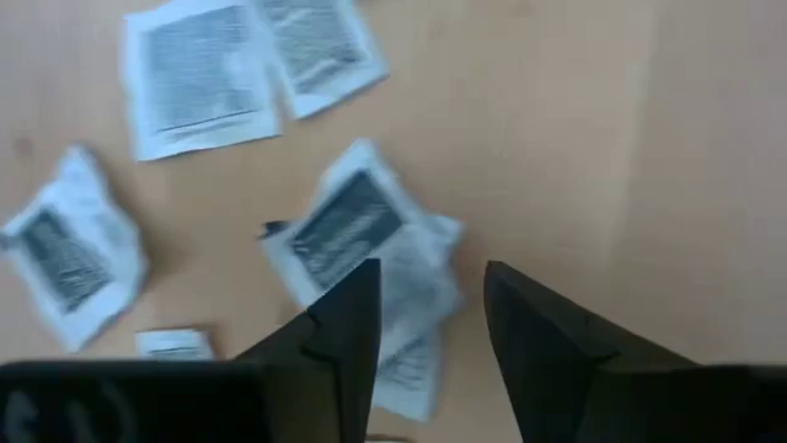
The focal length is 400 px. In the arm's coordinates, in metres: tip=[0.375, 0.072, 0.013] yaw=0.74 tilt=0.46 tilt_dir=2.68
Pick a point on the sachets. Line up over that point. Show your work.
Sachets: pixel (357, 240)
Spot straight below the gripper: (436, 287)
Error right in the picture ≈ -0.024 m
Error up in the picture ≈ 0.014 m
Picture right, in the arm's axes = (cos(yaw), sin(yaw)) = (cos(0.74), sin(0.74)) = (0.738, 0.674)
Picture up, in the arm's axes = (-sin(yaw), cos(yaw)) = (-0.674, 0.738)
Move = error right * picture right + error up * picture up = -0.024 * (0.738, 0.674) + 0.014 * (-0.674, 0.738) = (-0.027, -0.006) m
Target = tip + move = (0.375, 0.072) + (-0.027, -0.006) = (0.348, 0.066) m
Distance to move = sqrt((-0.027)^2 + (-0.006)^2) = 0.028 m
Lined up to begin with (within 0.02 m)? 0.028 >= 0.02, so no
